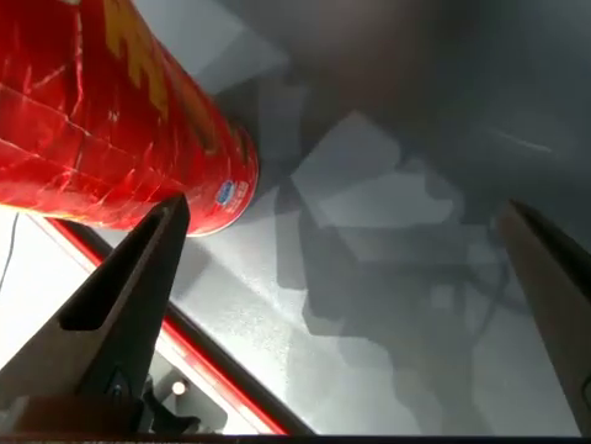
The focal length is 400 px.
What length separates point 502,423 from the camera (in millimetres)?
200

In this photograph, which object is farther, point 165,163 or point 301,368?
point 301,368

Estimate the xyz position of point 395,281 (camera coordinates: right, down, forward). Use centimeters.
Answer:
(5.4, 3.2, 21.4)

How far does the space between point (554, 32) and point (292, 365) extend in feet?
0.78

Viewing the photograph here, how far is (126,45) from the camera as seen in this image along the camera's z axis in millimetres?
94

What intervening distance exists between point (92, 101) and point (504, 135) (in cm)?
20.7

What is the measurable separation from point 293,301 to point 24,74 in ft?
0.56

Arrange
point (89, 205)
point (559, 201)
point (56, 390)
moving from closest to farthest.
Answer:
point (56, 390) < point (89, 205) < point (559, 201)

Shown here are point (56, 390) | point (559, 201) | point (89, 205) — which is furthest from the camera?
point (559, 201)

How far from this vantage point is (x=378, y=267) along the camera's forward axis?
0.708 ft

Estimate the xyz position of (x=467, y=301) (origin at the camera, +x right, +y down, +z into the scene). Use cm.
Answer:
(9.1, 4.2, 20.9)

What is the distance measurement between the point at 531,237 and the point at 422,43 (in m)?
0.17

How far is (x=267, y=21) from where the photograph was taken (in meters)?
0.24

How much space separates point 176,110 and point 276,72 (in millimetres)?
128

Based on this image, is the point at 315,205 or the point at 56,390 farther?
the point at 315,205

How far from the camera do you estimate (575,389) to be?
3.24 inches

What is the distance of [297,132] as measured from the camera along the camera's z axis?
0.23m

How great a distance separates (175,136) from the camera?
0.404ft

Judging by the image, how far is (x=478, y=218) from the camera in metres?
0.21

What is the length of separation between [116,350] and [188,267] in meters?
0.15

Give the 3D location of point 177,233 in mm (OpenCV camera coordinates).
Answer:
(-33, 3, 116)

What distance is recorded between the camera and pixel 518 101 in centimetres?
21.9

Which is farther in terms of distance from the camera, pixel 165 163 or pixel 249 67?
pixel 249 67
